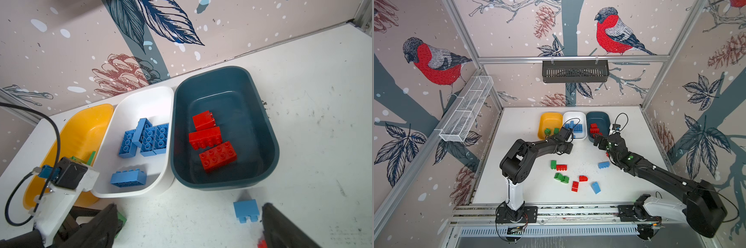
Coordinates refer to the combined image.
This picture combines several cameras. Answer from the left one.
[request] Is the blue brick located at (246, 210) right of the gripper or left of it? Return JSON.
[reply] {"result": "right"}
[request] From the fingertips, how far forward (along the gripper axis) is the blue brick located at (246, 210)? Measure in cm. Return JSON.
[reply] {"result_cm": 6.9}
